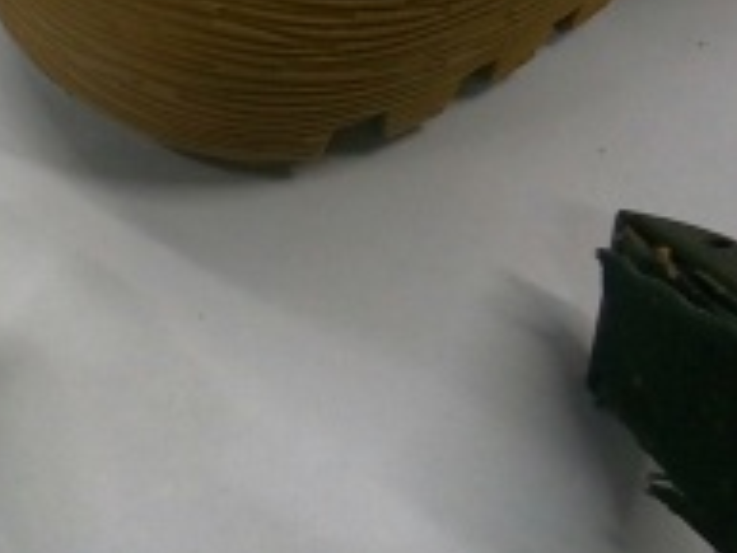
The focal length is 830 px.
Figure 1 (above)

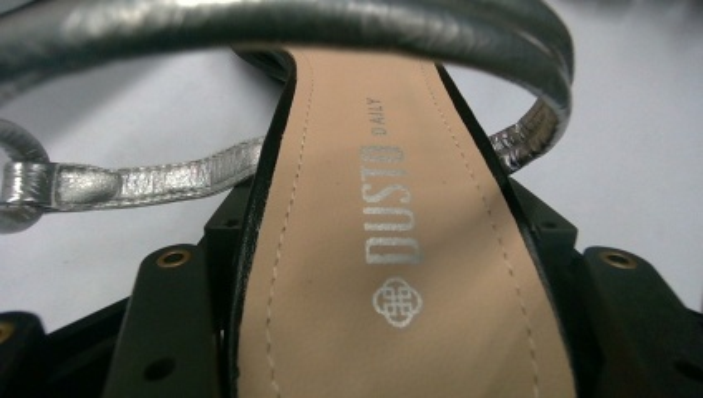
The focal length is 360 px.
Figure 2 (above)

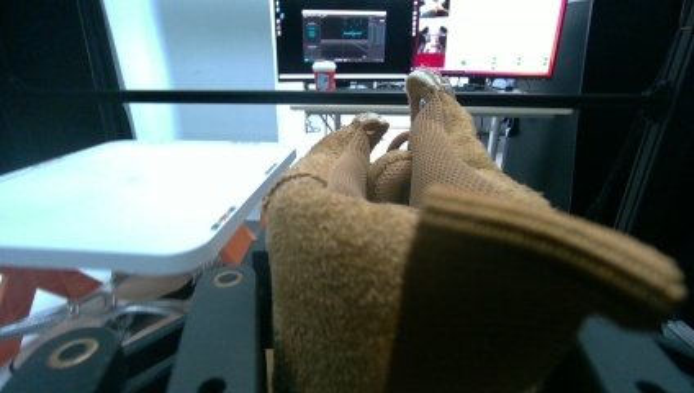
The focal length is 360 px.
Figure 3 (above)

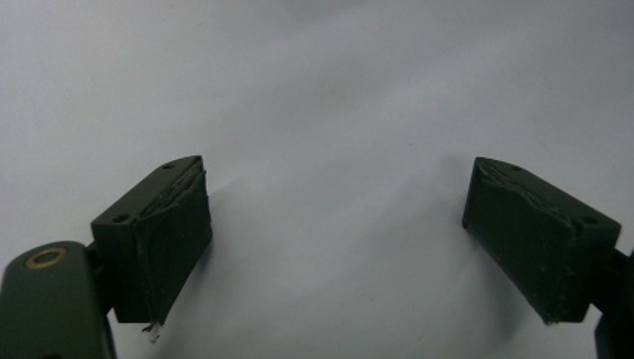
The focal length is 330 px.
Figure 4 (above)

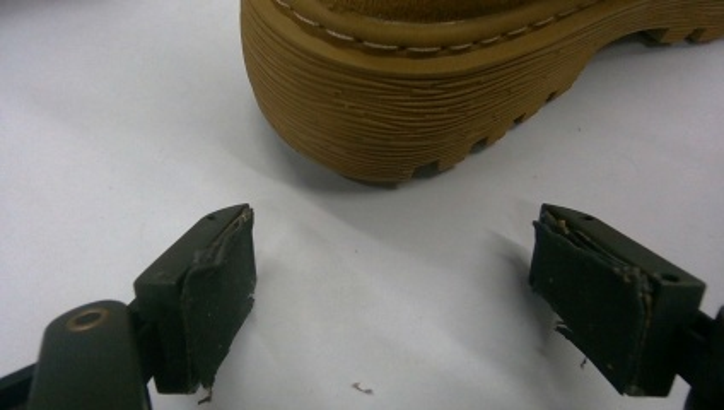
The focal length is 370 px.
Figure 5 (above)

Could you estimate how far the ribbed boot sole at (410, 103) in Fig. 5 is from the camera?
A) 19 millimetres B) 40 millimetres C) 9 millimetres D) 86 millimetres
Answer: D
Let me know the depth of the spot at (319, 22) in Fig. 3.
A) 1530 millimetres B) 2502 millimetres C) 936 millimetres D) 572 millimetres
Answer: A
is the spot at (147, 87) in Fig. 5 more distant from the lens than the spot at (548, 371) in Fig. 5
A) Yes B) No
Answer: A
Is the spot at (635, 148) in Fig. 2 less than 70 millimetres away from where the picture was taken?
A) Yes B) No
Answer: B
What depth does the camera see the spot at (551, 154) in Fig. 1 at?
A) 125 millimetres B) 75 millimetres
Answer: A
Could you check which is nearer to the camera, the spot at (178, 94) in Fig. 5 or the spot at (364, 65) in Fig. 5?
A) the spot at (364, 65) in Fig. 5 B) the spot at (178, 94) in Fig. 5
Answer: A
